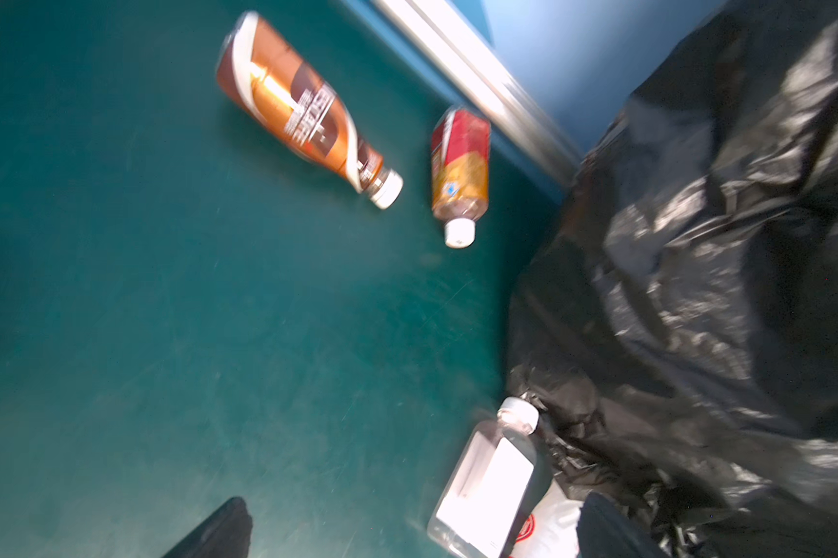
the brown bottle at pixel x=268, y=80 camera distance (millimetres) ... 244
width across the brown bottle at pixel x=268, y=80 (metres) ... 0.056
